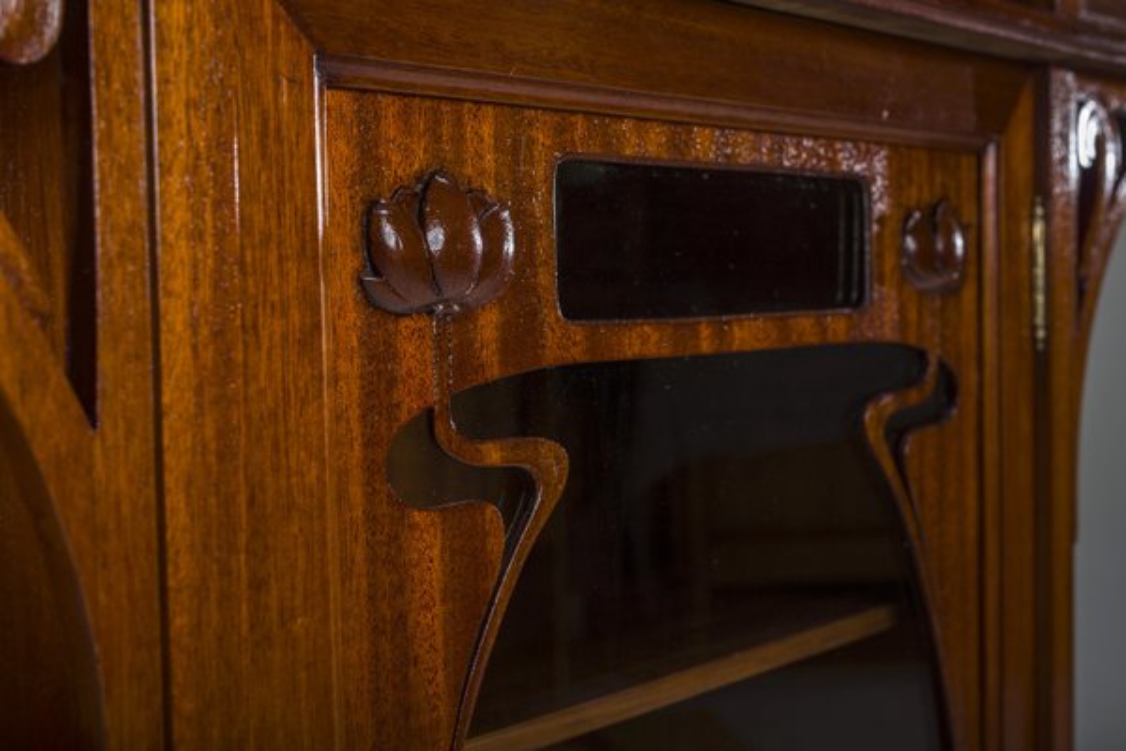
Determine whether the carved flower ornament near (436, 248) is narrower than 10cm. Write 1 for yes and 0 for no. 1
